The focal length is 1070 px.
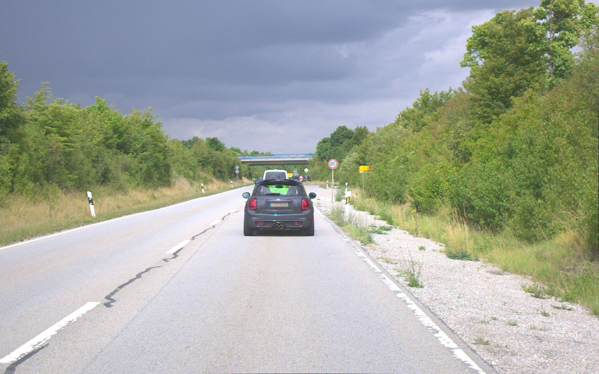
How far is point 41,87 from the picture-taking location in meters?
45.1

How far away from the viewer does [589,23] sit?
4005 centimetres

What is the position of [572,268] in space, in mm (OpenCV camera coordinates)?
(4656, 1433, 18125)

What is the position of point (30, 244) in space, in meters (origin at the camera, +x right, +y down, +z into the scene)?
(-5.87, 1.34, 23.50)

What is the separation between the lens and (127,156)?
7268cm

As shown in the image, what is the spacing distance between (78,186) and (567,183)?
33313 mm

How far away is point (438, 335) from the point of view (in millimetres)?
10220

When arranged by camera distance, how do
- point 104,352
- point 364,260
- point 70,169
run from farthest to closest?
point 70,169, point 364,260, point 104,352

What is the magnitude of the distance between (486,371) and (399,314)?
3.41 m

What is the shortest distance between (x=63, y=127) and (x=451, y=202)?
2361cm

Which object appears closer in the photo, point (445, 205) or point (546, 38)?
point (445, 205)

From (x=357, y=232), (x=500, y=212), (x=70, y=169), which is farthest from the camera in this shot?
(x=70, y=169)

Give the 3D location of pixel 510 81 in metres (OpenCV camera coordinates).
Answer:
(9.09, -4.30, 45.59)

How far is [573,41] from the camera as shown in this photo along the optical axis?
40683 mm

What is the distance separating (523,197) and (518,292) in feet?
18.6

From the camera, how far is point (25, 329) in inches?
416

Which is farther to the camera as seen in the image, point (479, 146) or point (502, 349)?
point (479, 146)

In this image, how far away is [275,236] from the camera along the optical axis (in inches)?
1045

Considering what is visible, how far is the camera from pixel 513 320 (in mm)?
12281

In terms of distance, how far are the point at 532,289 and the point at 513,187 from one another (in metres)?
8.32

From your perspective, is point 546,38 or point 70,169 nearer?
point 546,38

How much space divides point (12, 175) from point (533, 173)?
22.5 m

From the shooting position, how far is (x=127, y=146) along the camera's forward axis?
78.7 meters
